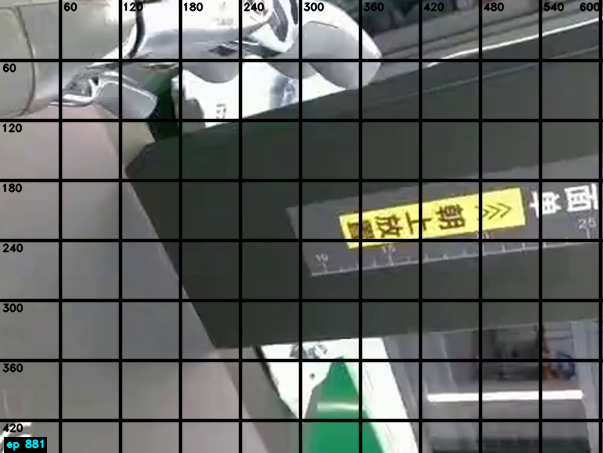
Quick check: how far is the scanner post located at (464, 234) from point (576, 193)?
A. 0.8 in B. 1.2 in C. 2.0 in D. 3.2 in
C

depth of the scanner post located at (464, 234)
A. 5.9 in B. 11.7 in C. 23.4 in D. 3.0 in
B

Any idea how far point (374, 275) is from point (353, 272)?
0.4 in

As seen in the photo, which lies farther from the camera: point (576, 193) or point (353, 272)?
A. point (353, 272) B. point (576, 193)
A

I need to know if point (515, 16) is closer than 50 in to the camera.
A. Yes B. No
B

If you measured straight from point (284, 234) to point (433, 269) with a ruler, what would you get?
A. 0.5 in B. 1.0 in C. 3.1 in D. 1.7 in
C

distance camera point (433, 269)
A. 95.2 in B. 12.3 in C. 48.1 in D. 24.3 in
B

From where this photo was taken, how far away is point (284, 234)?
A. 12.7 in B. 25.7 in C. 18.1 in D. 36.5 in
A

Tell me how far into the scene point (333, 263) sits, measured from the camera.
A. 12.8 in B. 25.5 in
A

